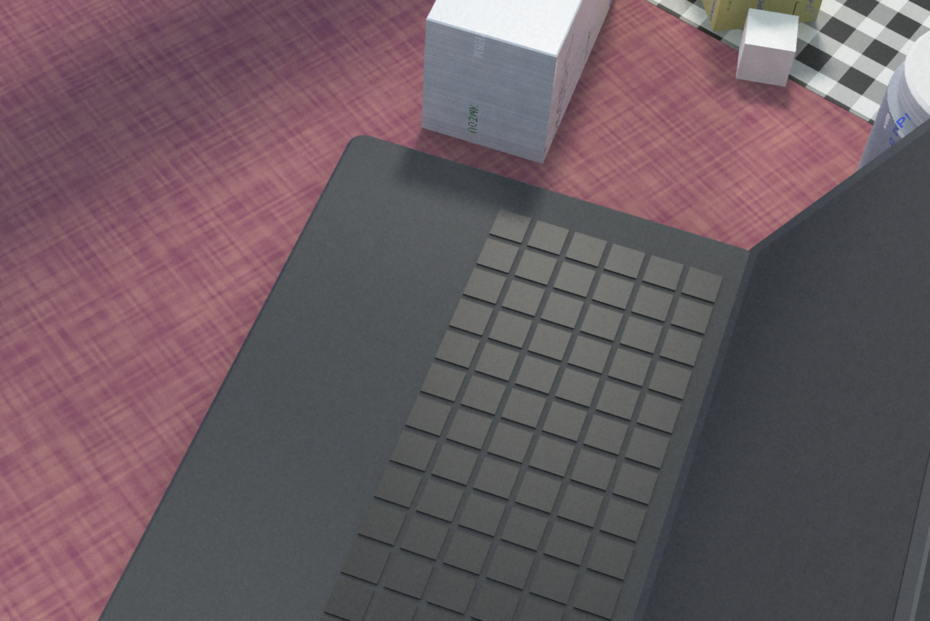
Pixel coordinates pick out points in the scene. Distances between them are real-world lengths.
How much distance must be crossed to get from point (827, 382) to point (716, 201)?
20.5 centimetres

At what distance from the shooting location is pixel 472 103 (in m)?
0.827

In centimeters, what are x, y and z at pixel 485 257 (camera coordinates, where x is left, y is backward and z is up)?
(-1.0, -79.4, 2.5)

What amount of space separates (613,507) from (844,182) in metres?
0.178

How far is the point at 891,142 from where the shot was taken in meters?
0.767

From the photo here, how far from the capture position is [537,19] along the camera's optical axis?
0.795 meters

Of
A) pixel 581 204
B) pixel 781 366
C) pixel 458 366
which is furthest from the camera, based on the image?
pixel 581 204

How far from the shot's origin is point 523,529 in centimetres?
71.1

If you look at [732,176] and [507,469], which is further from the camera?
[732,176]

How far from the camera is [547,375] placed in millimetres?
757

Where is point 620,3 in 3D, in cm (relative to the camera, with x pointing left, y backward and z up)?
(-8.5, -91.4, 16.7)

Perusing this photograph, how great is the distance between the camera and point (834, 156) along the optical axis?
85.8 centimetres

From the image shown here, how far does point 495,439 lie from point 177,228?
194mm

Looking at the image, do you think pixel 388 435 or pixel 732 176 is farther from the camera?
pixel 732 176

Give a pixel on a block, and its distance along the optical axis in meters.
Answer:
(767, 47), 0.864 meters

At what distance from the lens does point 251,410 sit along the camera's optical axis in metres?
0.740

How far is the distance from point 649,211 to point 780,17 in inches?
5.30

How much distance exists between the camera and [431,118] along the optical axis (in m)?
0.846
